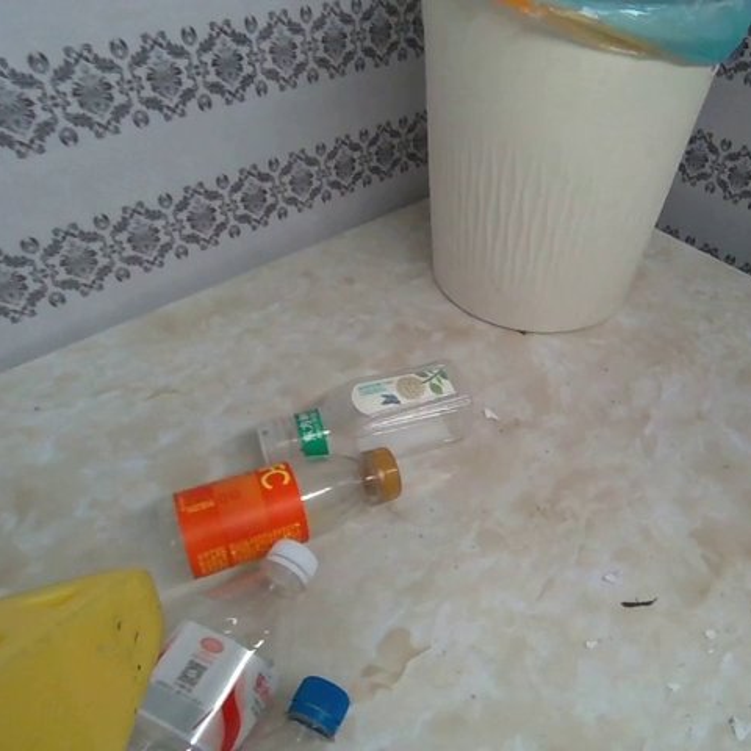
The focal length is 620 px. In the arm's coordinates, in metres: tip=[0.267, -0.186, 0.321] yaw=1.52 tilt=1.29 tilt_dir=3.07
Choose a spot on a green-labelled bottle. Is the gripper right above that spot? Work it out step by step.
Green-labelled bottle: pixel (371, 409)
Going straight down, the gripper lands: below the picture
Gap right in the picture ≈ -0.053 m
Gap up in the picture ≈ 0.280 m
Picture right, in the arm's axes = (cos(yaw), sin(yaw)) = (cos(1.52), sin(1.52)) = (0.051, 0.999)
Picture up, in the arm's axes = (-sin(yaw), cos(yaw)) = (-0.999, 0.051)
Move = gap right × picture right + gap up × picture up = -0.053 × (0.051, 0.999) + 0.280 × (-0.999, 0.051) = (-0.282, -0.039) m
Target = tip + move = (0.267, -0.186) + (-0.282, -0.039) = (-0.015, -0.225) m
Distance to move = √((-0.282)² + (-0.039)²) = 0.285 m
Lined up (within 0.02 m)? 0.285 ≥ 0.02, so no
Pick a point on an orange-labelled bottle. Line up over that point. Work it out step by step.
Orange-labelled bottle: pixel (243, 518)
Going straight down, the gripper lands: below the picture
Gap right in the picture ≈ -0.123 m
Gap up in the picture ≈ 0.182 m
Picture right, in the arm's axes = (cos(yaw), sin(yaw)) = (cos(1.52), sin(1.52)) = (0.051, 0.999)
Picture up, in the arm's axes = (-sin(yaw), cos(yaw)) = (-0.999, 0.051)
Move = gap right × picture right + gap up × picture up = -0.123 × (0.051, 0.999) + 0.182 × (-0.999, 0.051) = (-0.188, -0.114) m
Target = tip + move = (0.267, -0.186) + (-0.188, -0.114) = (0.079, -0.300) m
Distance to move = √((-0.188)² + (-0.114)²) = 0.220 m
Lined up before moving (within 0.02 m)? 0.220 ≥ 0.02, so no
